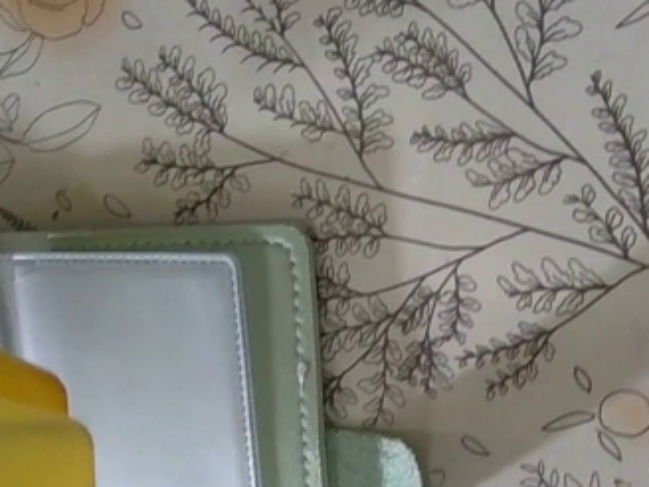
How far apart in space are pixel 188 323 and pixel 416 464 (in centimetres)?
5.2

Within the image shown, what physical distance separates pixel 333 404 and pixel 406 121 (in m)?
0.06

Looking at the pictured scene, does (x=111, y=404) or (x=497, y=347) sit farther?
(x=111, y=404)

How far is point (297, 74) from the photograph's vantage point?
0.14 meters

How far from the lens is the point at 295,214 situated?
5.87 inches

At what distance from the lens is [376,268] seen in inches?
5.71

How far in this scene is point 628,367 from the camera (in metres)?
0.13

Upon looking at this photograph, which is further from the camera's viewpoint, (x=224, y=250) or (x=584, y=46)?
(x=224, y=250)

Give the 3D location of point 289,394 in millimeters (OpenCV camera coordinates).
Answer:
(-7, 29, 146)

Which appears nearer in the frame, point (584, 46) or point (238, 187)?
point (584, 46)

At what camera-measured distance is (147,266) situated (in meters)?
0.15

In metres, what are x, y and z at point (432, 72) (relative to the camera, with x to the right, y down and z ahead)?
(0.019, -0.029, 0.137)

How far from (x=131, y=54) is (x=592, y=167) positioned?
0.09 metres

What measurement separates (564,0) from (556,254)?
0.136 ft

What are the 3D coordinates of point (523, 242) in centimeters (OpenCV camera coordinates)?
(3.5, 0.0, 13.6)

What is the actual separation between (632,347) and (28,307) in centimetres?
12.1

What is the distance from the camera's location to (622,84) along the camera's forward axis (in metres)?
0.13

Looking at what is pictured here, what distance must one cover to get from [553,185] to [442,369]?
3.9 cm

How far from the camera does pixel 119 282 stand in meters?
0.16

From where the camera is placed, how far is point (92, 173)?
0.16 m

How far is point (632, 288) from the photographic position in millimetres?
131
